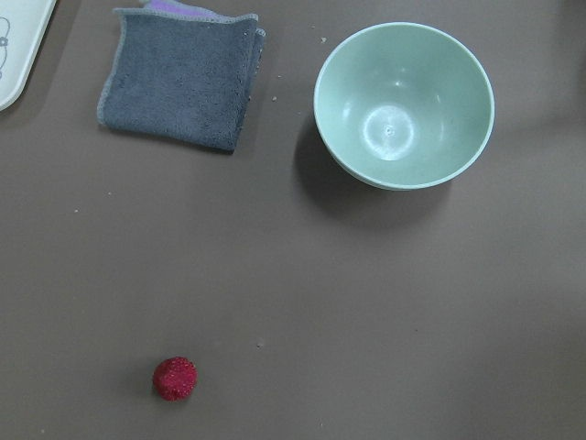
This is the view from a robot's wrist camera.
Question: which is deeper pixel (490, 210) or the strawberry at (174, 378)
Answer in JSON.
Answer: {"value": "pixel (490, 210)"}

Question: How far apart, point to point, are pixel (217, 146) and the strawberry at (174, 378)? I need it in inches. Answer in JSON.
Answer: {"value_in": 7.4}

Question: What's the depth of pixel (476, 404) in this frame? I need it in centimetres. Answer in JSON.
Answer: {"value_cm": 32.9}

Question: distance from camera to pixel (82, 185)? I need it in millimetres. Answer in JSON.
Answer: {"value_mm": 366}

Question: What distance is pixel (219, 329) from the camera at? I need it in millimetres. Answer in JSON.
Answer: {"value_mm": 342}

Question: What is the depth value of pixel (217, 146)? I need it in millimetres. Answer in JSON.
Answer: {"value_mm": 363}

